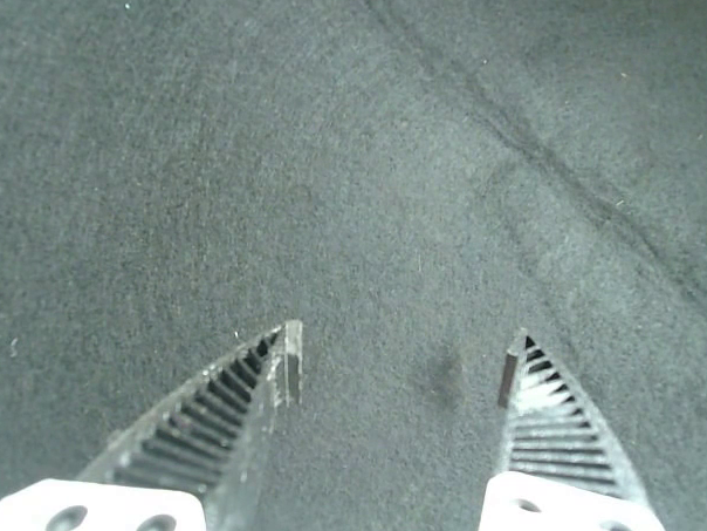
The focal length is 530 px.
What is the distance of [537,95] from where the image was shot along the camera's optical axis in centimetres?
20.4

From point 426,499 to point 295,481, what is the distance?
0.038 metres

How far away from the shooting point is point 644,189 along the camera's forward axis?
0.200 m

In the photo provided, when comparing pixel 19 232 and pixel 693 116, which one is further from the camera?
pixel 693 116

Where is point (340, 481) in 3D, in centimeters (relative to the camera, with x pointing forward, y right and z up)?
(15.2, -0.4, -6.1)

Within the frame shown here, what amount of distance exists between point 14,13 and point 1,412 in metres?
0.134

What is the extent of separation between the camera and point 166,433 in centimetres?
9.1

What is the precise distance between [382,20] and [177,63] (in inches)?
3.09

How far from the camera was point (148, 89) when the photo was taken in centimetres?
17.9

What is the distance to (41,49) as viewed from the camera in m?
0.177

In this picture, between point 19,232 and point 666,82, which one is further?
point 666,82

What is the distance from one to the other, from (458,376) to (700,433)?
0.082 m

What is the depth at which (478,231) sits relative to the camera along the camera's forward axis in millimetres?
183

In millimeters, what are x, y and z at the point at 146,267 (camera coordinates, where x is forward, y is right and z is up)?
(161, -63, -1)

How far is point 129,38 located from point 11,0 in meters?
0.043

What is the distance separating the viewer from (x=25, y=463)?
5.54 inches

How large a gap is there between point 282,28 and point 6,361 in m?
0.142

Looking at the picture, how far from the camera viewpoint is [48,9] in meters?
0.181

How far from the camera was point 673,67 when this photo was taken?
220 millimetres

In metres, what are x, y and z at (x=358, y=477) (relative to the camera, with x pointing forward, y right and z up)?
(0.153, 0.001, -0.060)
